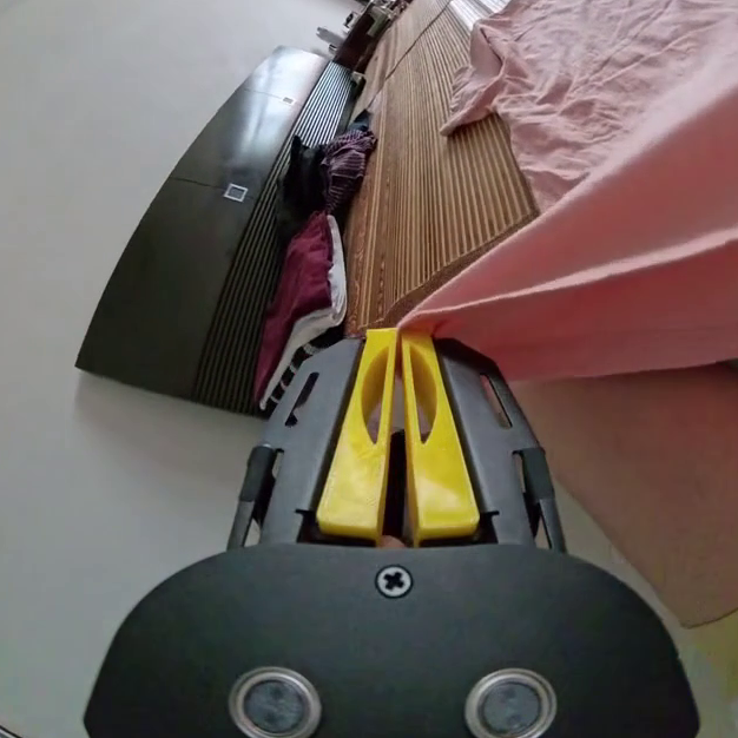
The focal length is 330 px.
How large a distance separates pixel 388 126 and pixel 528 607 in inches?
49.58

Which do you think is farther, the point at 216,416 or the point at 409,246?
the point at 216,416

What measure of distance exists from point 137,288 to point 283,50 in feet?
7.642

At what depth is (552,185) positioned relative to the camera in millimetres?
336

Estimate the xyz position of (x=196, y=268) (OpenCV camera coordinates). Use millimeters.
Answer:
(-732, -404, 1257)

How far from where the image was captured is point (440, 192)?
0.573 metres

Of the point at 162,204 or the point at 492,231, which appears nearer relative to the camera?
the point at 492,231

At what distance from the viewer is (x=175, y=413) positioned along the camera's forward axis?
1.252 meters

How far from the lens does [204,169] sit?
4.451 ft

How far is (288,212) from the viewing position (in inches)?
50.04

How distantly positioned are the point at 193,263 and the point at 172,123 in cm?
97.2

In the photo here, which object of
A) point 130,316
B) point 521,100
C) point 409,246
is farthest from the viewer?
point 130,316

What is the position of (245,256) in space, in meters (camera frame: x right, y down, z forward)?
(-0.544, -0.478, 1.346)

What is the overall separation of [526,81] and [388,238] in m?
0.449

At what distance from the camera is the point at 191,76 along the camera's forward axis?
4.777 ft

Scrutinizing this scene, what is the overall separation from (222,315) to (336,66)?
2389mm

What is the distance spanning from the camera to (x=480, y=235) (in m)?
0.453

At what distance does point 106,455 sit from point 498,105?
5.459ft

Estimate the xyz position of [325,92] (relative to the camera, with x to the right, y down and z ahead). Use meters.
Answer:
(-0.349, -1.965, 1.870)

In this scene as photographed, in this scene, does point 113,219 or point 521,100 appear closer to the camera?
point 521,100

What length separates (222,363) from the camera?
1233 millimetres

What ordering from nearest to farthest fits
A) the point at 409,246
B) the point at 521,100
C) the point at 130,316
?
1. the point at 521,100
2. the point at 409,246
3. the point at 130,316

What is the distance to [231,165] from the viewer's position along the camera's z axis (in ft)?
4.649
